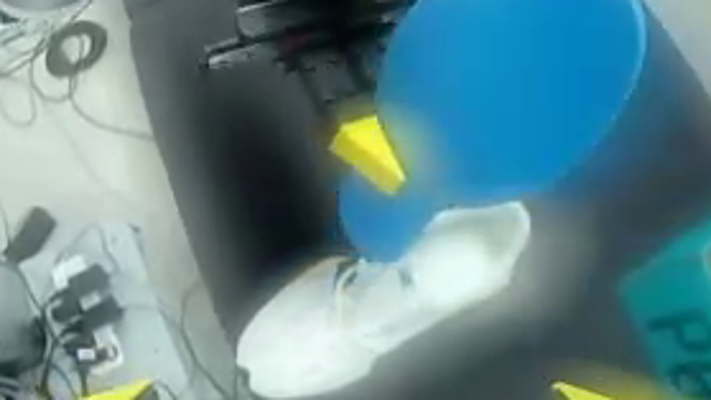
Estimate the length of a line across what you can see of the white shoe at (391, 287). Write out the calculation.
Physical span ≈ 28.0 cm
Edge pixels: (248, 377), (522, 206)
Span in pixels = sqrt((522 - 248)^2 + (377 - 206)^2) = 323 px
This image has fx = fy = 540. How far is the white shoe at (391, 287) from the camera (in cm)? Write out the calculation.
Depth = focal length * physical span / span in pixels = 540 * 28.0 / 323 = 46.8 cm
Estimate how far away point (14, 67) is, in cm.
141.1
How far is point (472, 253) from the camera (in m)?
0.494
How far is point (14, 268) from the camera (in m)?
1.072
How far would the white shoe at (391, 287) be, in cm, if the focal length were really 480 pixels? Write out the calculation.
Depth = focal length * physical span / span in pixels = 480 * 28.0 / 323 = 41.6 cm
